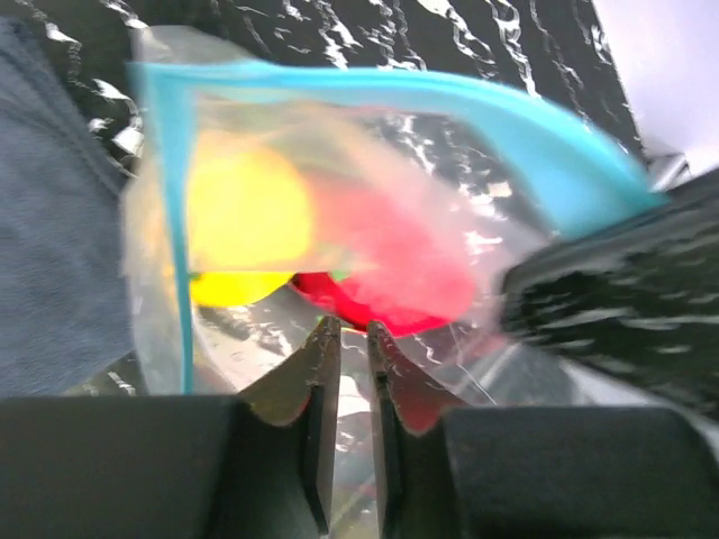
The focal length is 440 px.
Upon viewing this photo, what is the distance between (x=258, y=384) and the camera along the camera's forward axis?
88 millimetres

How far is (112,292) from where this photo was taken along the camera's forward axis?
0.755 feet

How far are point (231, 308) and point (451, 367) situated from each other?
0.19 meters

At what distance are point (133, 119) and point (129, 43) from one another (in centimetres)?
4.2

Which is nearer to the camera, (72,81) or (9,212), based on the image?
(9,212)

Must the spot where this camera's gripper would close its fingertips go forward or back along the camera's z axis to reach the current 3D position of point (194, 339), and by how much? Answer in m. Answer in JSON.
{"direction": "forward", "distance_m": 0.119}

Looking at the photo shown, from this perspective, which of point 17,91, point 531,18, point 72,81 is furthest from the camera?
point 531,18

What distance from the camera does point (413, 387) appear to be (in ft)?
0.29

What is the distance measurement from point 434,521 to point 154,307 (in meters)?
0.24

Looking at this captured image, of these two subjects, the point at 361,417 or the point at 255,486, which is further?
the point at 361,417

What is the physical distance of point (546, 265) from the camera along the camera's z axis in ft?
0.22

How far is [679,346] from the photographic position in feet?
0.19

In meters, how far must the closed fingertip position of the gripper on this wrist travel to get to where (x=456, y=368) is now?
0.25

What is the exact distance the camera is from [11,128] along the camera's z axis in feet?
0.66

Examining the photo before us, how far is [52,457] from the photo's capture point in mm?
32

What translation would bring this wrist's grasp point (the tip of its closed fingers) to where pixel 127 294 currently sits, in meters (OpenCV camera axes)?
(-0.124, -0.008, 0.086)

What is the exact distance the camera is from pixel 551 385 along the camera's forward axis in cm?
39.3

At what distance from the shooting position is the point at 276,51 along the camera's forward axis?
280 millimetres

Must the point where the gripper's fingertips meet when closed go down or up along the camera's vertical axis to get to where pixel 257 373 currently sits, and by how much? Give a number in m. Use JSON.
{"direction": "down", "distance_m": 0.047}

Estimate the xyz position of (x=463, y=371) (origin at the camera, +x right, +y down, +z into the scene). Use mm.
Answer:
(88, 84, 377)

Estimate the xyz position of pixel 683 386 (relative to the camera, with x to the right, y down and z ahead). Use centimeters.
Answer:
(4.5, 1.6, 6.1)

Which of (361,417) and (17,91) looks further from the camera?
(361,417)

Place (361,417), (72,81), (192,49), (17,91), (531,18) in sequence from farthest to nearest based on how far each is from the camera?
(531,18)
(361,417)
(192,49)
(72,81)
(17,91)

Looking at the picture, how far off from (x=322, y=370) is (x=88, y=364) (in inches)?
7.39

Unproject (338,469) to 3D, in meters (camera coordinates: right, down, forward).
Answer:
(-0.017, 0.146, 0.323)

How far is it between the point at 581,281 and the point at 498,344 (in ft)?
1.15
